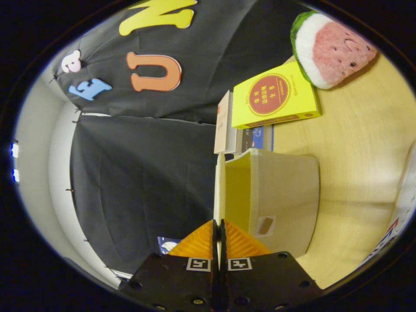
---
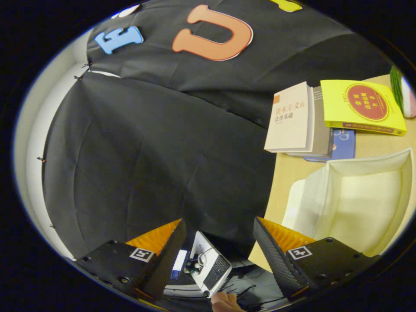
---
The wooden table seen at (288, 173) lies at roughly 46.8 cm from the camera.
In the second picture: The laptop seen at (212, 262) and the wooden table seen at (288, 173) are 67.0 cm apart.
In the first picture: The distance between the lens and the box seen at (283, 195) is 18.1 cm.
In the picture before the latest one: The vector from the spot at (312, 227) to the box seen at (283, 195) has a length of 13.8 cm.
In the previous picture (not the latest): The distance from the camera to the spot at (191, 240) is 9.2 cm.
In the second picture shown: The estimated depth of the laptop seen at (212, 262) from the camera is 54.6 cm.
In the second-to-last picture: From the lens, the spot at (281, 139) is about 35.2 cm away.
